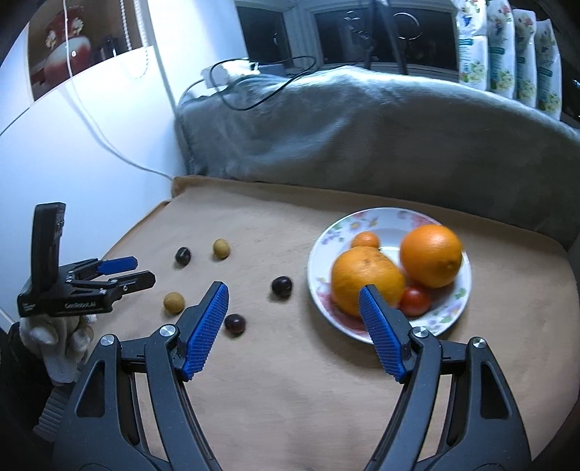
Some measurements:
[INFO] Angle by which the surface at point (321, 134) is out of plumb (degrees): 22
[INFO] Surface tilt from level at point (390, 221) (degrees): 31
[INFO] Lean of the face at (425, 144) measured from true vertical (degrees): 3
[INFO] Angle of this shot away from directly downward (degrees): 47
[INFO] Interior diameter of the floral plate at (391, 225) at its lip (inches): 7
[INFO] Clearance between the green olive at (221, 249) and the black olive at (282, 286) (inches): 4
